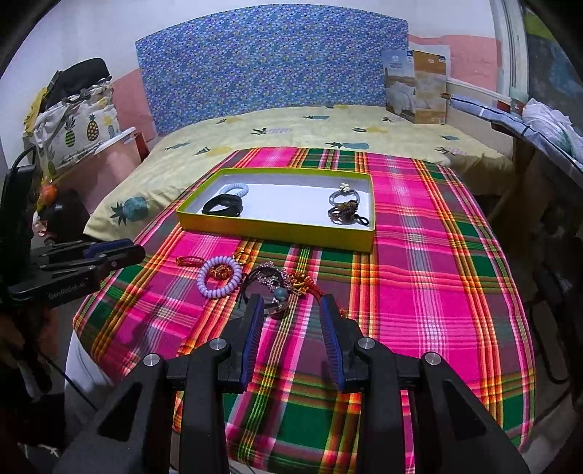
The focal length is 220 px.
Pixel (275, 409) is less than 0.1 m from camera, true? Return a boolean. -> False
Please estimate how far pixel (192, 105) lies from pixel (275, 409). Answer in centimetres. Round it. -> 167 cm.
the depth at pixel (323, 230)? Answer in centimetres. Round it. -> 25 cm.
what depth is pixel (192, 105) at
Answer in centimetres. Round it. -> 122 cm.
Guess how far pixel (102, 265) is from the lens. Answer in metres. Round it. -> 0.14 m.
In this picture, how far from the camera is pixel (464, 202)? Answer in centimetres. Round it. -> 32 cm.
